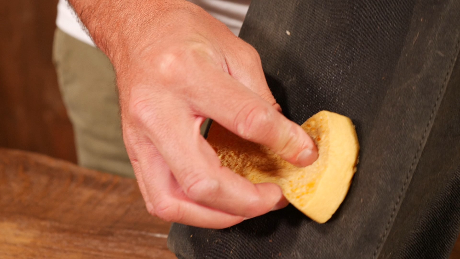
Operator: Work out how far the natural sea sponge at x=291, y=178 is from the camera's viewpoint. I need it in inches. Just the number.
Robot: 14.6
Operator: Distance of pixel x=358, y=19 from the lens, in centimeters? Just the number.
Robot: 38.3
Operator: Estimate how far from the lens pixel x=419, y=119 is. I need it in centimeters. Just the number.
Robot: 33.6
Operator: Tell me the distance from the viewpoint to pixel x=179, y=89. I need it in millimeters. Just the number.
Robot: 345
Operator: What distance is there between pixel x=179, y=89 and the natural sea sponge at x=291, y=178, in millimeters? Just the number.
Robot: 96
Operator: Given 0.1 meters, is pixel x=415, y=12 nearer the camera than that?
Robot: No
